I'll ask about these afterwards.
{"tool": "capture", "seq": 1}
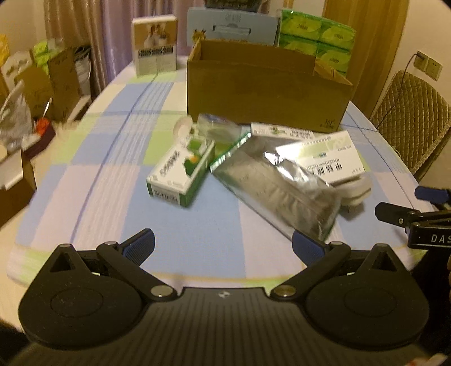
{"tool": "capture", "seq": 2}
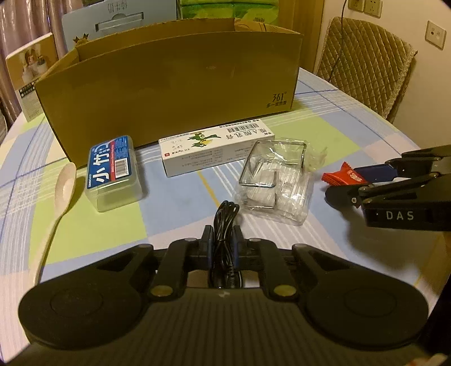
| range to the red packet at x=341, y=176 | 6.9 in. |
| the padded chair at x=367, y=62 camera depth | 23.5 in. |
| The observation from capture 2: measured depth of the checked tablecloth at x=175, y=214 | 7.4 in. |
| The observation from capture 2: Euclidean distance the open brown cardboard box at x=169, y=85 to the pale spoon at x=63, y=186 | 6.8 in. |
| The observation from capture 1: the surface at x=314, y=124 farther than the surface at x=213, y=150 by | 3.8 in. |
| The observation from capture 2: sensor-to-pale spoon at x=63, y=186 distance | 7.7 in. |
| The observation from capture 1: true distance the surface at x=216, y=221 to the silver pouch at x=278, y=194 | 3.3 in. |
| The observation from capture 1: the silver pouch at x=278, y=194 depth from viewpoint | 9.8 in. |
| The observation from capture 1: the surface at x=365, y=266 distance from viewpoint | 2.6 in. |
